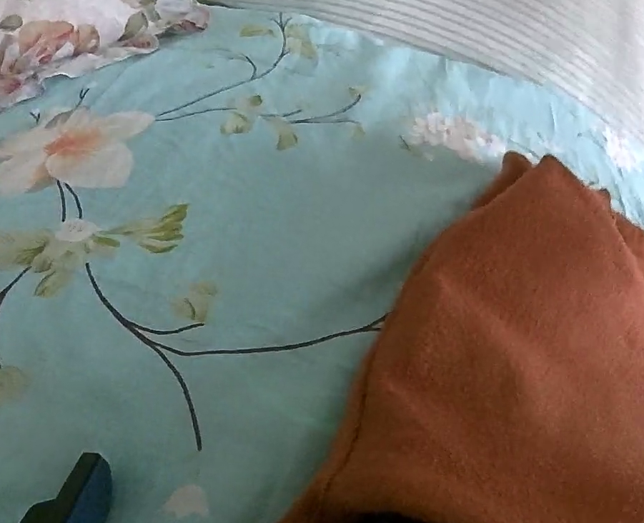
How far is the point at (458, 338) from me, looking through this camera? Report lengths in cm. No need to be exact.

The depth is 12 cm.

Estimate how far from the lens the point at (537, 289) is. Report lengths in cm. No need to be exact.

It's about 15 cm away.

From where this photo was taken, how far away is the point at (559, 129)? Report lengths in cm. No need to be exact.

I'd say 35 cm.

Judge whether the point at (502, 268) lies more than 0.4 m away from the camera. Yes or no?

No

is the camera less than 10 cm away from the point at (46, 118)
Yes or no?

No

